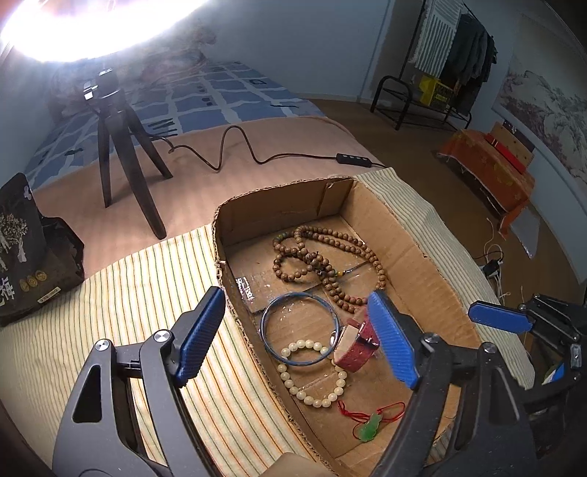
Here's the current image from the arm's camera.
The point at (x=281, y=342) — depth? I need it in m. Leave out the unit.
0.18
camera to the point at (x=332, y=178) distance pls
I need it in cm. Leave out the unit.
24
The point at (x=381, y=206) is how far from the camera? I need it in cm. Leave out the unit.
23
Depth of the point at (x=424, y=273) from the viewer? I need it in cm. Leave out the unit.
20
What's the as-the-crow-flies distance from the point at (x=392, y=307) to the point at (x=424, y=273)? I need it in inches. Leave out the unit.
6
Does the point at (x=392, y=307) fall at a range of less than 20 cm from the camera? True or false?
True.
